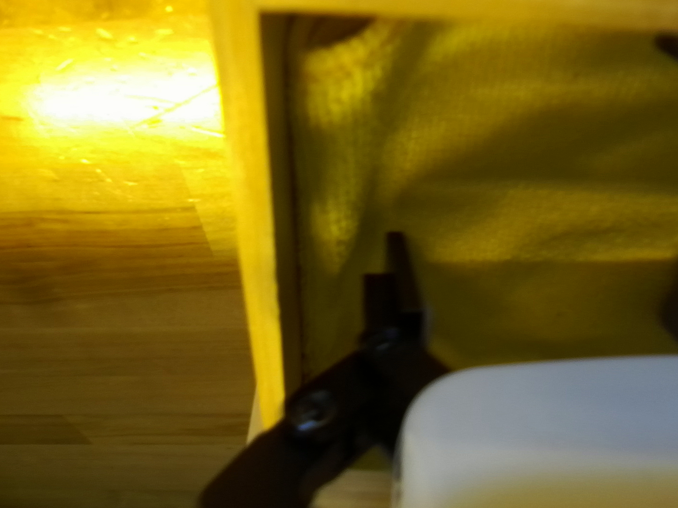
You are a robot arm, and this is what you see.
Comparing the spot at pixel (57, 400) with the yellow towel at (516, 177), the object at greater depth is the spot at pixel (57, 400).
